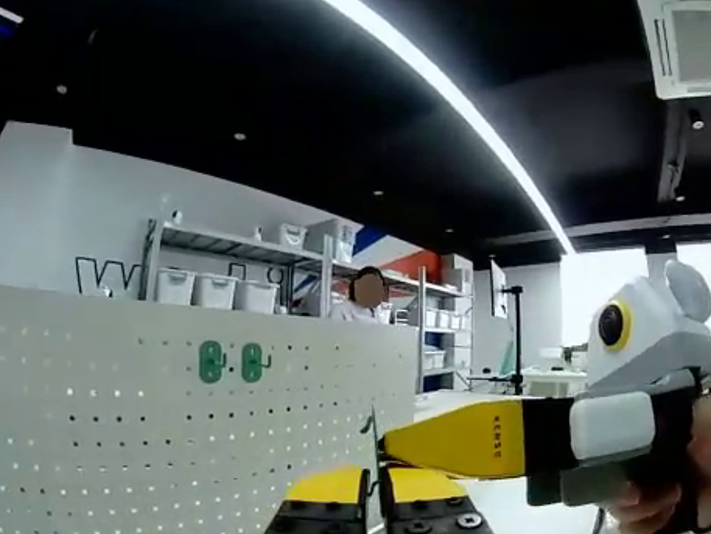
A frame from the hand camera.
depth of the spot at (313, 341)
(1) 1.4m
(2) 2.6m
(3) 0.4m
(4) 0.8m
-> (3)
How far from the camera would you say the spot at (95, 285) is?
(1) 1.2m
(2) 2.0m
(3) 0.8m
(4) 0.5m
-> (2)
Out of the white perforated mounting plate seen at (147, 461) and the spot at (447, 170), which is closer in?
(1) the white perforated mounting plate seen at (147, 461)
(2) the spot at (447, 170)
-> (1)
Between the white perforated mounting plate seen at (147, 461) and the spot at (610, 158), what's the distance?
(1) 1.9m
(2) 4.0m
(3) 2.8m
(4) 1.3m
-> (2)
